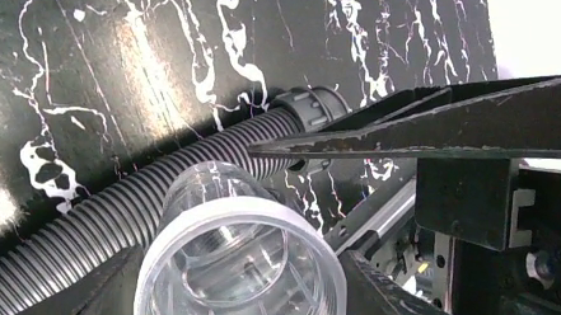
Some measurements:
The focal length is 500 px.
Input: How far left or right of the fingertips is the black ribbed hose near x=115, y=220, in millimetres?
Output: 76 mm to the left.
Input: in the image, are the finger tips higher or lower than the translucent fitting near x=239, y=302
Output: The finger tips are higher in the image.
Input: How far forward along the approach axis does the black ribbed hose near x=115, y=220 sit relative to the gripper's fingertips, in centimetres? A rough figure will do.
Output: Looks like 10 cm.
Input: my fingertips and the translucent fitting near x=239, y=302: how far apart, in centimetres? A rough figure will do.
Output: It's 2 cm.
